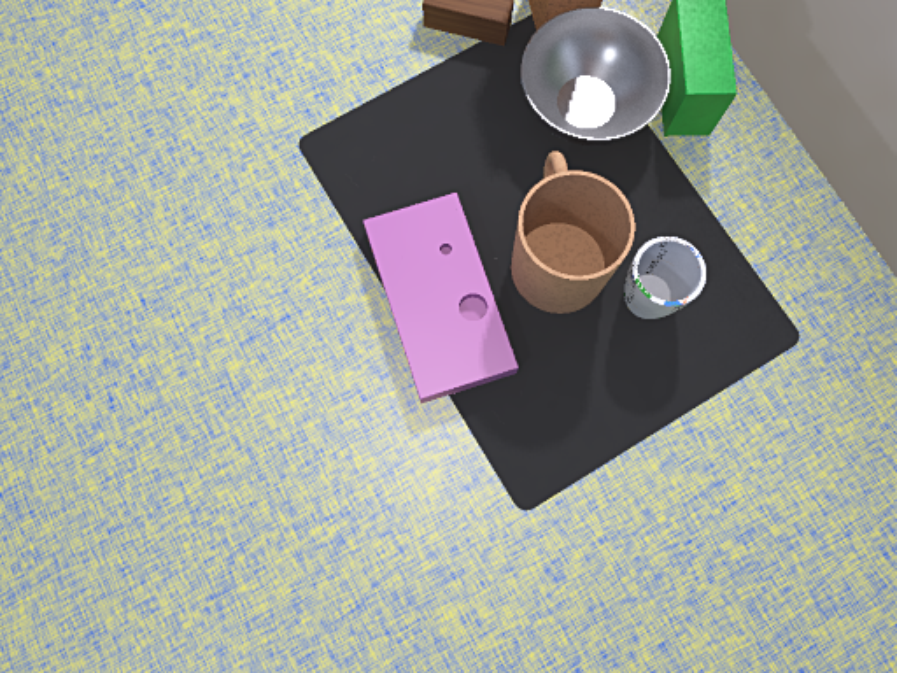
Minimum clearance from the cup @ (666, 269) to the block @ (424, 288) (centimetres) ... 9.5
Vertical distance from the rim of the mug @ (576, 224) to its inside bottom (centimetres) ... 8.3
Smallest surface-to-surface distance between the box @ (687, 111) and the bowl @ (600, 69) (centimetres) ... 0.5
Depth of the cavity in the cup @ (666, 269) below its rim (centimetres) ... 5.7
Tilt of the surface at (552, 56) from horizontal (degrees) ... 45
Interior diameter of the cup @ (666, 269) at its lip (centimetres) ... 4.5
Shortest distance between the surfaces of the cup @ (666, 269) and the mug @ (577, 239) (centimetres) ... 0.9
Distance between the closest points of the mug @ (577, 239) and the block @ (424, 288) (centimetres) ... 2.2
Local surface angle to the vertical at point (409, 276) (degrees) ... 90
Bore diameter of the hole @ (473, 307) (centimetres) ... 2.2
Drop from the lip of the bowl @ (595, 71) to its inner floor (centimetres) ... 4.4
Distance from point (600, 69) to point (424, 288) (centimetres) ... 24.2
